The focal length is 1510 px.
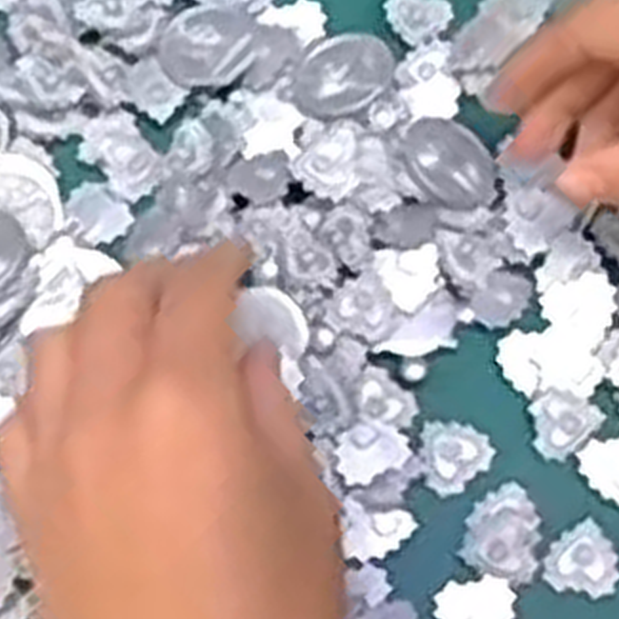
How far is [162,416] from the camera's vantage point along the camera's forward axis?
30.8 cm

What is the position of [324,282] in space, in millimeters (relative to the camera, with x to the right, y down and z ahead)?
(4, -7, 419)

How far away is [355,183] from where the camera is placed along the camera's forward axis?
1.364 ft

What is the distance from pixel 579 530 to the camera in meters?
0.40

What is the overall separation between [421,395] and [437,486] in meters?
0.03

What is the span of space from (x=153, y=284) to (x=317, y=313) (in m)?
0.07

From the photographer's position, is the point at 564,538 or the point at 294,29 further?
the point at 294,29

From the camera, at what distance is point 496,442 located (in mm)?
408

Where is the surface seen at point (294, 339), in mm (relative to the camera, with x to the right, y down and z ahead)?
(-4, 8, 413)

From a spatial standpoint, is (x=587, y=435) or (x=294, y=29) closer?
(x=587, y=435)

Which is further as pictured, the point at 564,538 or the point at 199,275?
the point at 564,538

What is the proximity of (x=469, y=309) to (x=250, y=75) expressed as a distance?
0.10 m

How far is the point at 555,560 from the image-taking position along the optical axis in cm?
39.6

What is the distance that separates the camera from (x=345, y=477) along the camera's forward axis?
40.3 centimetres

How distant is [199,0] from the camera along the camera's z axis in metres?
0.46

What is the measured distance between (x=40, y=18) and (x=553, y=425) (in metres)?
0.19

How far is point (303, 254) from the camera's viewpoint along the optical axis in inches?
16.52

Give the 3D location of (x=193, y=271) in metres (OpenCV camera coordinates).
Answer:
(-0.026, -0.009, 0.349)

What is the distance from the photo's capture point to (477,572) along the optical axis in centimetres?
39.7

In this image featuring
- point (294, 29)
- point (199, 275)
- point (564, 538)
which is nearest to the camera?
point (199, 275)

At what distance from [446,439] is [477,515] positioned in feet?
0.07

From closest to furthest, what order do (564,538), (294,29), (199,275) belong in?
(199,275)
(564,538)
(294,29)
